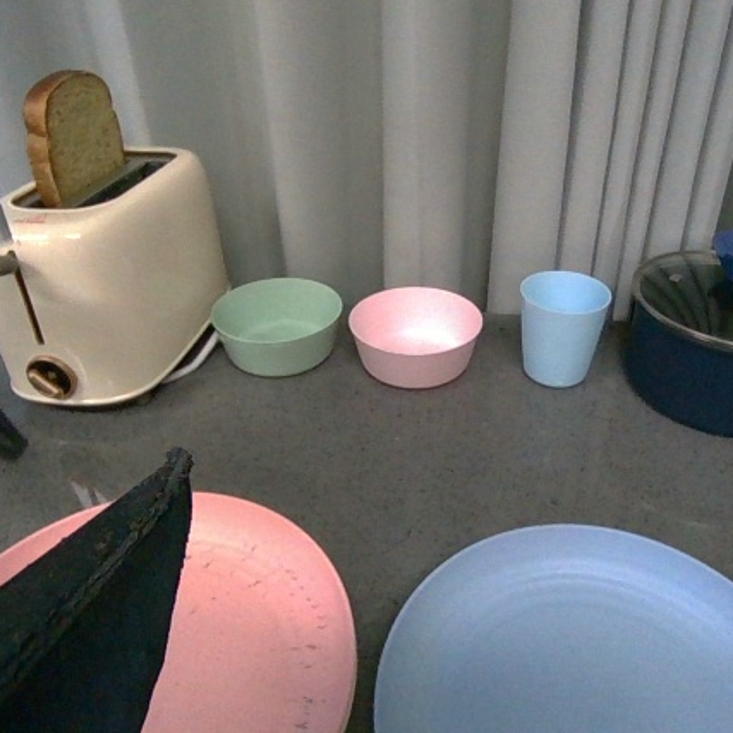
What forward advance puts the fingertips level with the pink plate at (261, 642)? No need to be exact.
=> 16 centimetres
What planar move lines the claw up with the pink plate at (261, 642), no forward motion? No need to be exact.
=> 9 centimetres left, 26 centimetres down
